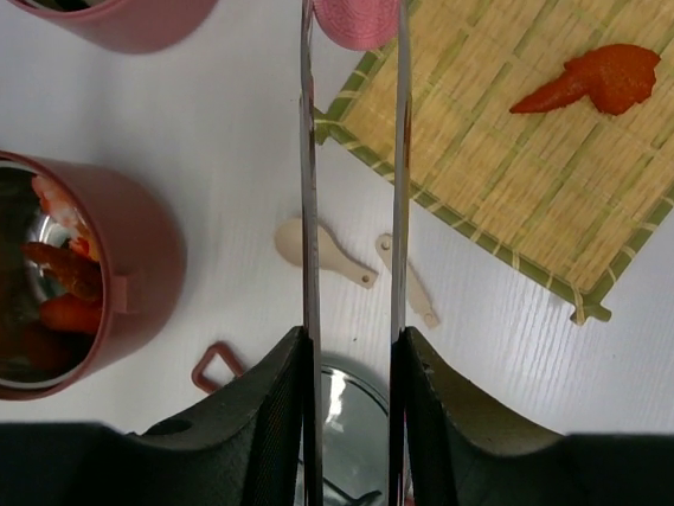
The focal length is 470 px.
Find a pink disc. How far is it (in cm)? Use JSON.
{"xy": [357, 11], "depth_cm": 15.2}
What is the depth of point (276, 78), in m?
0.317
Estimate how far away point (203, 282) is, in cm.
34.5
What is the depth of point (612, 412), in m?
0.312
